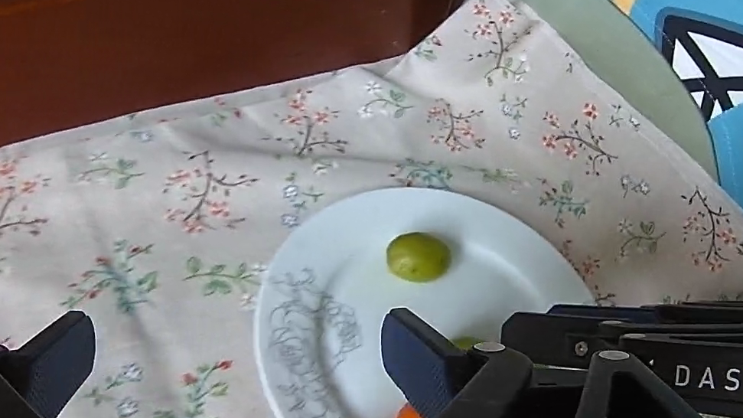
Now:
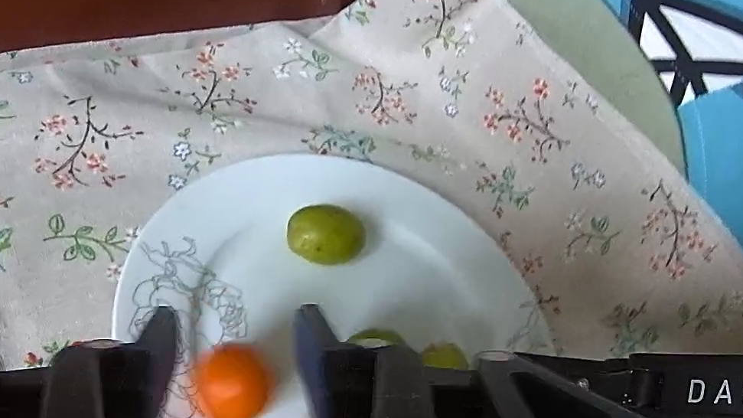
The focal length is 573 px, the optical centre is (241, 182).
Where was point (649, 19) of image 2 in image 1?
[679, 44]
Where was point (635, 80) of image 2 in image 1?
[670, 98]
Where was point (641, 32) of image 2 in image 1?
[673, 56]
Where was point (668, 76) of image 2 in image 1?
[698, 94]
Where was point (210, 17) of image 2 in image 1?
[298, 68]
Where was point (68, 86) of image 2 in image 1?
[184, 142]
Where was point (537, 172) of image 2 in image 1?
[591, 184]
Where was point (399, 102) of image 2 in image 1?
[468, 129]
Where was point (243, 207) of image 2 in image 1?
[348, 239]
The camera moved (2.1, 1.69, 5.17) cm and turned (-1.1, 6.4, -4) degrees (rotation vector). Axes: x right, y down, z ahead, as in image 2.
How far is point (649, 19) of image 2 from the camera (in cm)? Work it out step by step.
In image 1: (679, 44)
Lens distortion: too large to triangulate
Estimated depth ≈ 25.0 cm
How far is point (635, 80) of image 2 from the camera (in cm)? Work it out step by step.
In image 1: (670, 98)
Lens distortion: too large to triangulate
Estimated depth ≈ 26.6 cm
